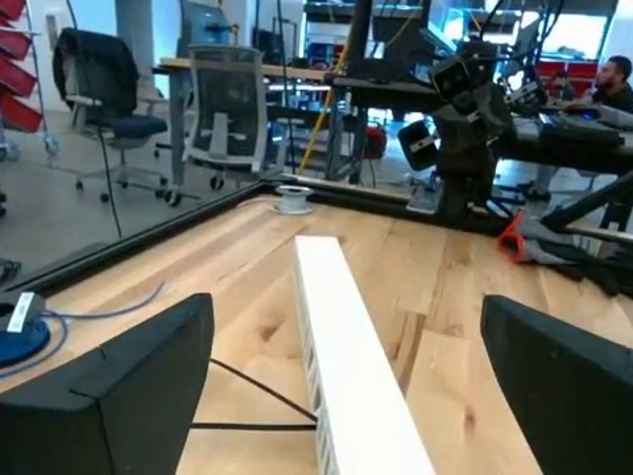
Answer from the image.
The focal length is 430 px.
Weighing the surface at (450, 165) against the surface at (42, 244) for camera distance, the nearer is the surface at (450, 165).
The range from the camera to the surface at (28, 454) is 0.045 m.
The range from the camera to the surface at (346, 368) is 0.296 m.
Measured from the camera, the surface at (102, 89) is 3.171 m away.
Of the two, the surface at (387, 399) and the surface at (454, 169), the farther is the surface at (454, 169).
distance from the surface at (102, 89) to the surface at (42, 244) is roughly 1.359 m
